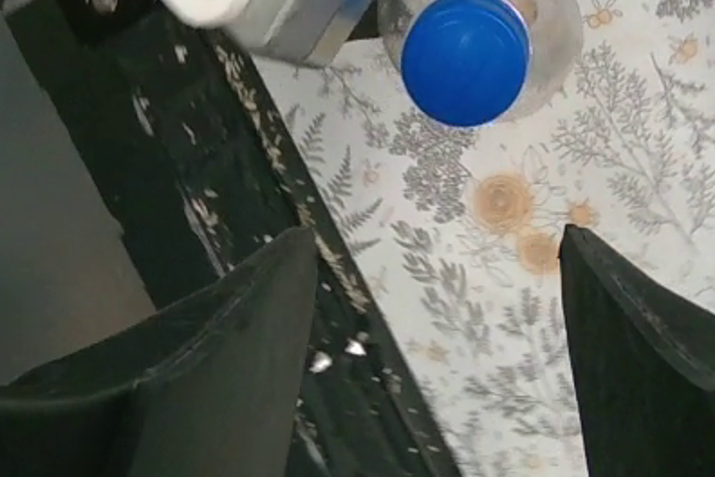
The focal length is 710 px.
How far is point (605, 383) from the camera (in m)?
0.107
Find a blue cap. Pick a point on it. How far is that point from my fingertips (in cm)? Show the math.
Where the fingertips would meet: at (438, 240), depth: about 14.9 cm
Blue cap: at (466, 46), depth: about 16.0 cm
Ahead = object depth - fingertip depth = 16.0 - 14.9 = 1.1 cm
Right of the fingertips: about 0.6 cm
Down from the fingertips: about -4.2 cm
Straight-line distance = sqrt(ahead^2 + right^2 + down^2) = sqrt(1.1^2 + 0.6^2 + (-4.2)^2) = 4.4 cm
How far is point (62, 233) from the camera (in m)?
0.511
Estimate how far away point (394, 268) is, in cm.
48.9
